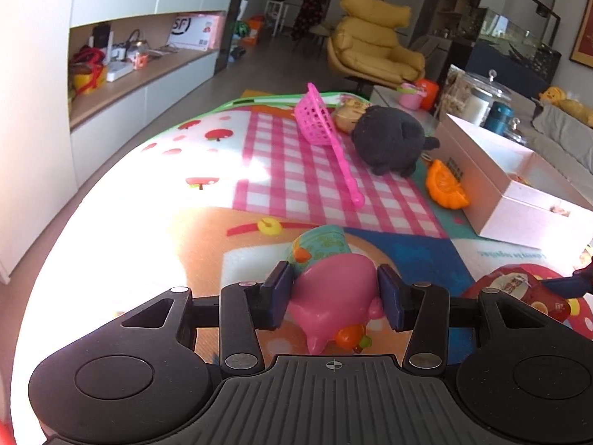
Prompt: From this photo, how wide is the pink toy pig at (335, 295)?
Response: 4.0 cm

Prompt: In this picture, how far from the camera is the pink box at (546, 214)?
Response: 27.9 cm

